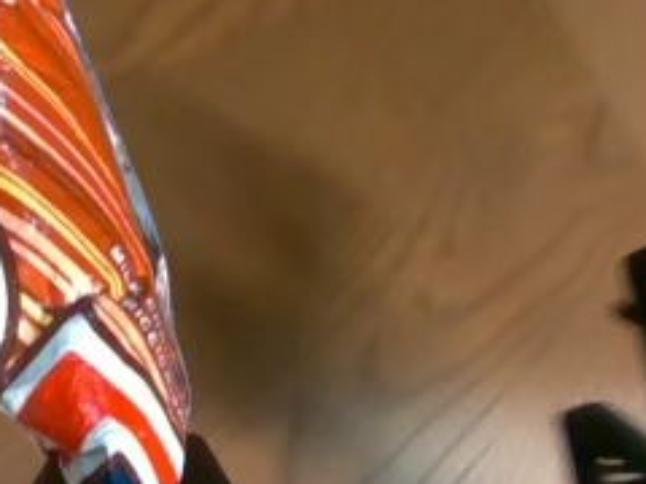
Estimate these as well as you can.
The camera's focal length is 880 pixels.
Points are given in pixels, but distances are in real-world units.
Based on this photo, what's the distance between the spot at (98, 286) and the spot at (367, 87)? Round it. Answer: 0.51 m
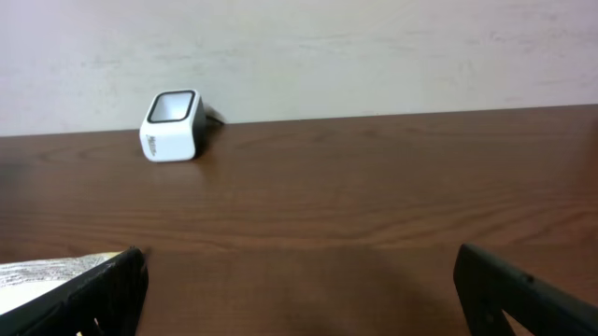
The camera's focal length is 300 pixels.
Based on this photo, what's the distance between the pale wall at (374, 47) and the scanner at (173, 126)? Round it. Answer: 0.36 m
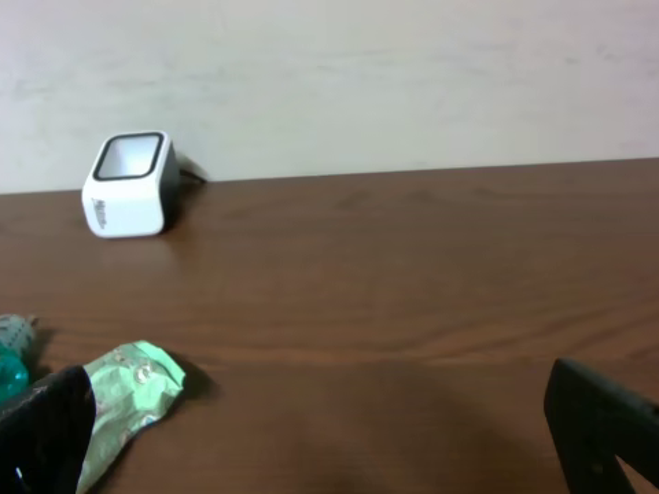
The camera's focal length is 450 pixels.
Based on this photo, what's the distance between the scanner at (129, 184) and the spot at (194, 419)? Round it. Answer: 0.27 m
